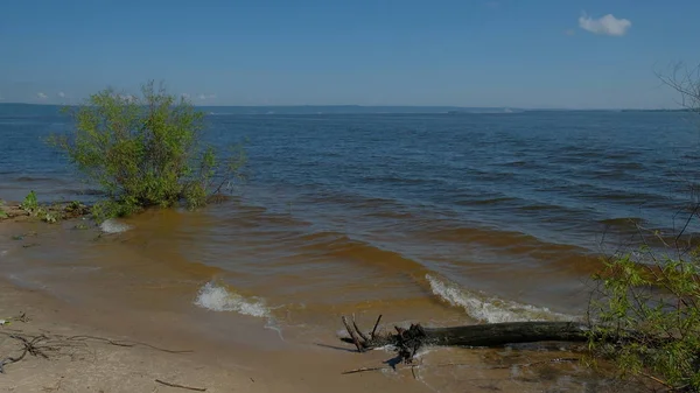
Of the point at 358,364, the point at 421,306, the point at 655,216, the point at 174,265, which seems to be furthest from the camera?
the point at 655,216

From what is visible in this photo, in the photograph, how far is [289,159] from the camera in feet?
106

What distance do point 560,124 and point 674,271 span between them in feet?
232

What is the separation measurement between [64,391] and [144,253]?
7083 mm

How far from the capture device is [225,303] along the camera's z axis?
9.40 m

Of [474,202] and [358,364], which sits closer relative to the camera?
[358,364]

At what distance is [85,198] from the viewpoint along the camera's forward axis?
19.3m

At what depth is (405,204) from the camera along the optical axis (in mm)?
18172

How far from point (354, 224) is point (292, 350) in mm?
8251

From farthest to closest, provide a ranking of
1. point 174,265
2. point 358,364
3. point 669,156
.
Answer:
point 669,156 > point 174,265 > point 358,364

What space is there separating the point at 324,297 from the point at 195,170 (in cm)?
1011

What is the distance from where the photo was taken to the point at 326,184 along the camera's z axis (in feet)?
74.4

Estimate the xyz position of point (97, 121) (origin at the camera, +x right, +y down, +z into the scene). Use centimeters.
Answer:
(-769, -227, 1664)

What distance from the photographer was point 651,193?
19000 mm

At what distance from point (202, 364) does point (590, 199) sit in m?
15.2

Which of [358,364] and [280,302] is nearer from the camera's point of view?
[358,364]

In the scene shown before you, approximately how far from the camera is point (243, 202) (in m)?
19.0

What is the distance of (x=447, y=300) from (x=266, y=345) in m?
3.50

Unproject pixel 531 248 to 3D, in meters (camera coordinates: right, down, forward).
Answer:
(4.26, 1.23, 12.85)

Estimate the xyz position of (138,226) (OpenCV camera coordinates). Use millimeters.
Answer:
(-5927, 849, 15305)

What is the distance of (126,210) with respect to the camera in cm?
1642

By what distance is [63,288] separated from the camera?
32.4ft

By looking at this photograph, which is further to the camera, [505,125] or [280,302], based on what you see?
[505,125]
